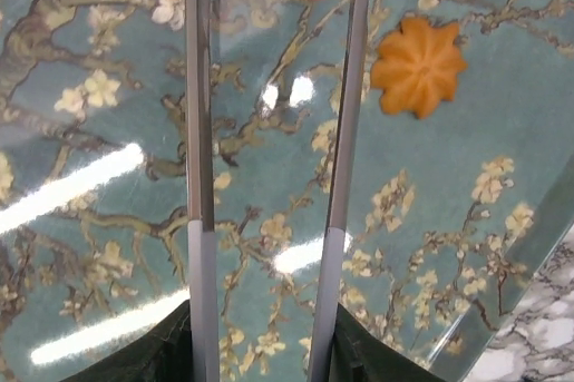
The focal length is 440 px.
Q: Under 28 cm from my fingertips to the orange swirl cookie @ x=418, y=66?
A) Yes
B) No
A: A)
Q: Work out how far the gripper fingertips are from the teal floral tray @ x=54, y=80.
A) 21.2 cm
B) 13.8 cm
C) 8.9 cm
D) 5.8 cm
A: B)
